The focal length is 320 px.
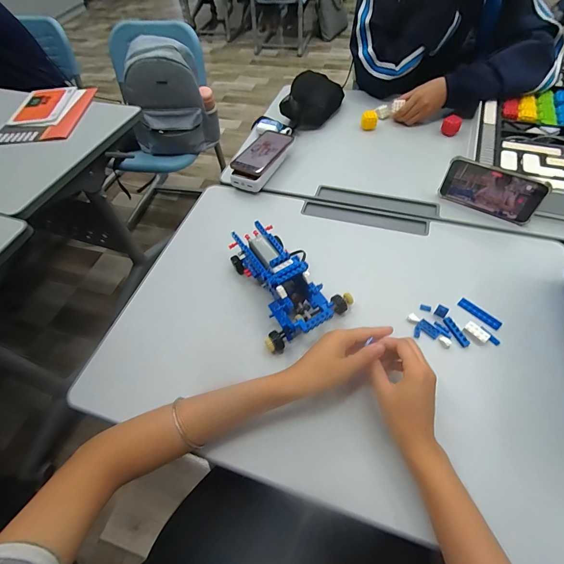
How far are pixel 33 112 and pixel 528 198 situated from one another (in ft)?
4.42

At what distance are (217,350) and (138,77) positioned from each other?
0.92m

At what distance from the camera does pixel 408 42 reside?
758 millimetres

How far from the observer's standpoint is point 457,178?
58.7cm

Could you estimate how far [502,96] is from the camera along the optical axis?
0.73m

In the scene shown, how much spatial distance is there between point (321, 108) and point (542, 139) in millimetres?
467

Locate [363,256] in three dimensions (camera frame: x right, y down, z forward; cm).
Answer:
(15.1, -4.7, 58.9)

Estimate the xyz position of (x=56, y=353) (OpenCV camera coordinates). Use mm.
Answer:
(-995, 318, 1406)

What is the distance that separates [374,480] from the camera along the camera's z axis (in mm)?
375

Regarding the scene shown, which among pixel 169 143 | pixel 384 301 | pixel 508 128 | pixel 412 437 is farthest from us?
pixel 169 143

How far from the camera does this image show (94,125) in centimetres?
106.3

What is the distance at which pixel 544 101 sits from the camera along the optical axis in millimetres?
727

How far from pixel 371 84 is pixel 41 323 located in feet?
4.99

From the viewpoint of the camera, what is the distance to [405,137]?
2.538 feet

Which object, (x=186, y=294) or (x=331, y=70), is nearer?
(x=186, y=294)

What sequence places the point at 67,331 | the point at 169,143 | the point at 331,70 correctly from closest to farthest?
the point at 169,143, the point at 67,331, the point at 331,70

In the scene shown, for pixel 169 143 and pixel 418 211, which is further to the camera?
pixel 169 143

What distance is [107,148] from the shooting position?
2.905 feet

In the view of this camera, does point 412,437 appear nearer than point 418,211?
Yes

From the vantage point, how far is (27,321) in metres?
1.31

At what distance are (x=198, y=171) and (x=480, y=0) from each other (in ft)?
4.71

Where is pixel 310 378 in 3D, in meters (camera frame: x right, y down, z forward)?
(0.034, 0.118, 0.387)

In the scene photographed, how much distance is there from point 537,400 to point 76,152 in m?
1.38
